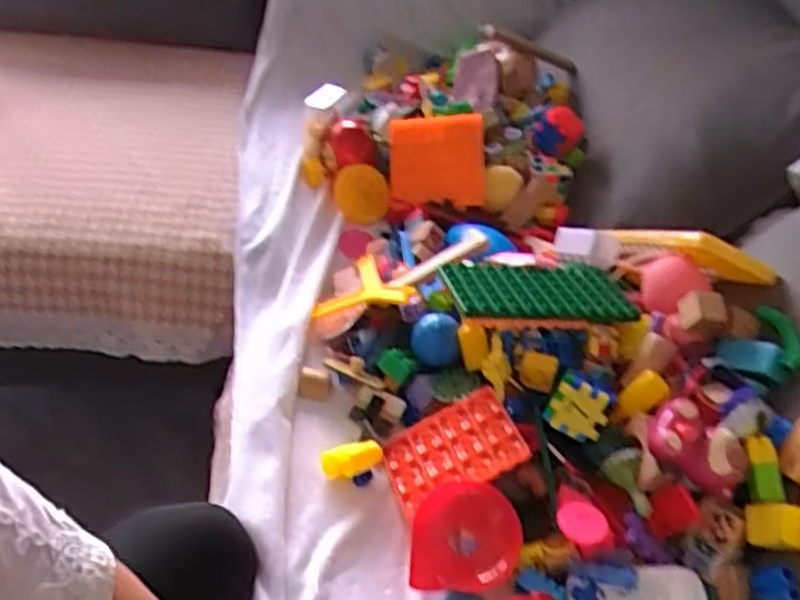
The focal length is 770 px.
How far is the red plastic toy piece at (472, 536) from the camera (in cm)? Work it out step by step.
Edge pixels: (410, 536), (522, 536)
Real size ≈ 9.7 cm
Size in pixels = 522 - 410 = 112 px
Depth = focal length * real size / size in pixels = 770 * 9.7 / 112 = 66.7 cm
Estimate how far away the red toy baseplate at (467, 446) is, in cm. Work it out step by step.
Edge pixels: (391, 487), (513, 421)
Real size ≈ 13.0 cm
Size in pixels = sqrt((513 - 391)^2 + (487 - 421)^2) = 139 px
Depth = focal length * real size / size in pixels = 770 * 13.0 / 139 = 72.0 cm
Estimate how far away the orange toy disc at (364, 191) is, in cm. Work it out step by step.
Edge pixels: (361, 164), (361, 225)
Real size ≈ 8.5 cm
Size in pixels = 225 - 164 = 61 px
Depth = focal length * real size / size in pixels = 770 * 8.5 / 61 = 107.3 cm
